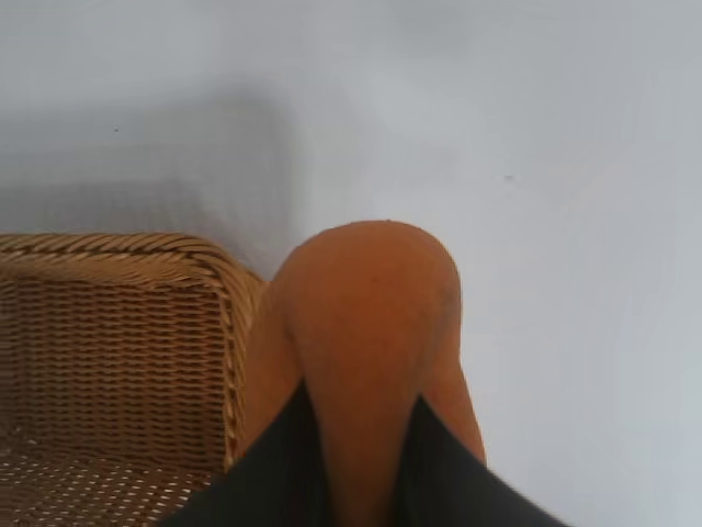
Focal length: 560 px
### Work out how far point (x=72, y=132) is from the camera's viewpoint. Roughly is fine.
About 399 mm.

### Work out how far point (x=299, y=147) is from the camera's viewpoint. Roughly is fine.
About 349 mm.

### Work out how far point (x=202, y=134) is from the camera's viewpoint. Roughly is fine.
About 369 mm.

### Work out how far point (x=557, y=279) is from the camera's viewpoint. Roughly is fine.
About 306 mm.

### Work out how far point (x=158, y=18) is from the camera's viewpoint. Roughly is fine.
About 379 mm.

### Work out how far point (x=658, y=267) is from the camera's viewpoint. Roughly is fine.
About 292 mm.

